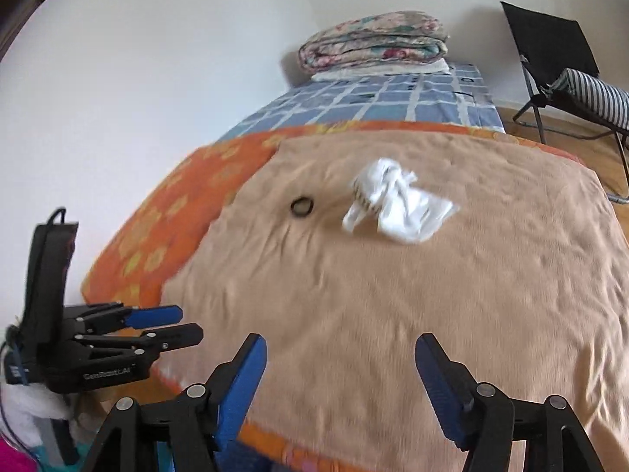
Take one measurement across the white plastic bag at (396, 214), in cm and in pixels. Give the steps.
True size ≈ 10.4 cm
Edge pixels: (353, 182), (429, 238)
Size in the image = √((429 − 353)² + (238 − 182)²) = 94 px
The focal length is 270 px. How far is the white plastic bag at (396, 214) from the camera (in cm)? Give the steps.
Depth = focal length × true size ÷ size in the image = 270 × 10.4 ÷ 94 = 29.9 cm
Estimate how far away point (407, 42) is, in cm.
85.3
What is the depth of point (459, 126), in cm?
49.0
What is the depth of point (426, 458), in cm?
16.3
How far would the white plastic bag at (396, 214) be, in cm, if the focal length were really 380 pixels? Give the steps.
Depth = focal length × true size ÷ size in the image = 380 × 10.4 ÷ 94 = 42.0 cm
